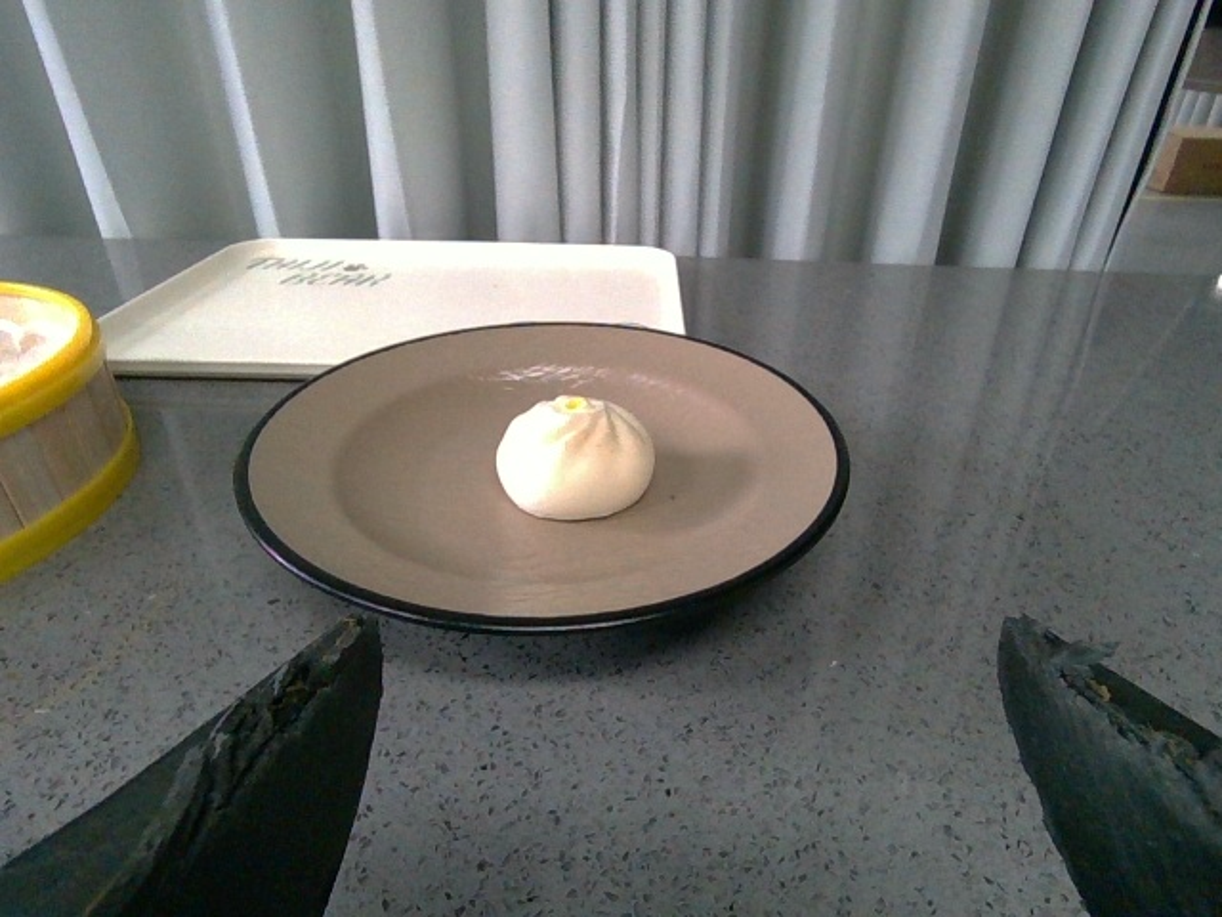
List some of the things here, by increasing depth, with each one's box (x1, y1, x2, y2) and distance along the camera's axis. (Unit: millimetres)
brown plate: [235, 323, 848, 632]; 296 mm
yellow round container: [0, 283, 139, 581]; 305 mm
white rectangular tray: [99, 239, 685, 378]; 554 mm
white curtain: [0, 0, 1201, 267]; 623 mm

